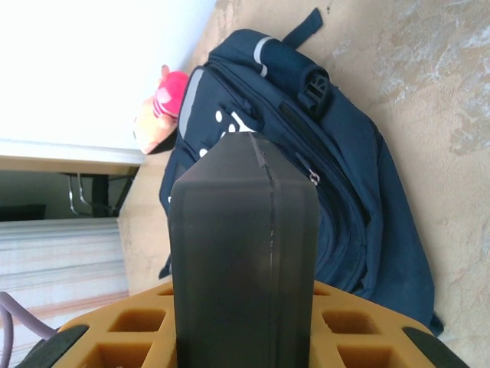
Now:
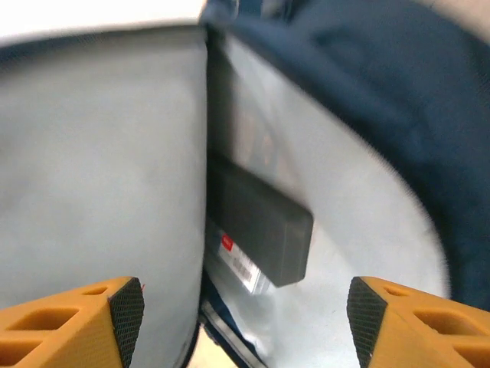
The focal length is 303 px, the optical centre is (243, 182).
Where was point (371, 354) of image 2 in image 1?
on the gripper
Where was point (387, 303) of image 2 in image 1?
on the gripper
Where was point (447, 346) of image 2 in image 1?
on the gripper
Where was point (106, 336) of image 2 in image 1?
on the gripper
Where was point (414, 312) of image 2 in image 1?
on the gripper
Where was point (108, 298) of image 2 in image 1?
on the gripper
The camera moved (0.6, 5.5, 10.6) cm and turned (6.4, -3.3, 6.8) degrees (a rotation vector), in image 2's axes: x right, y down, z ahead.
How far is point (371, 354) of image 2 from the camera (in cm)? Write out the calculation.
Match in image 1: it moves with the camera, so can't triangulate
Estimated depth ≈ 8.0 cm
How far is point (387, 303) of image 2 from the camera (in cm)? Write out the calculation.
Match in image 1: it moves with the camera, so can't triangulate
Estimated depth ≈ 7.2 cm
